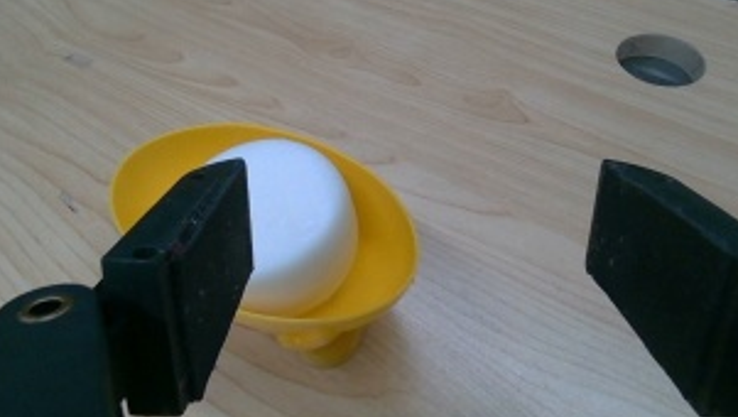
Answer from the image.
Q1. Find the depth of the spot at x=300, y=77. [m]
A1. roughly 0.324m

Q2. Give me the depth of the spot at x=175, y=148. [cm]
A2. roughly 22.4cm

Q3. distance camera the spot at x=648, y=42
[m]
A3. roughly 0.326m

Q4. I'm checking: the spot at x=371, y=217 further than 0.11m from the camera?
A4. yep

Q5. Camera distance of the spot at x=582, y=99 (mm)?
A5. roughly 295mm

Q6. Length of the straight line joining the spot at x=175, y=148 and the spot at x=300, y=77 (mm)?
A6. roughly 121mm

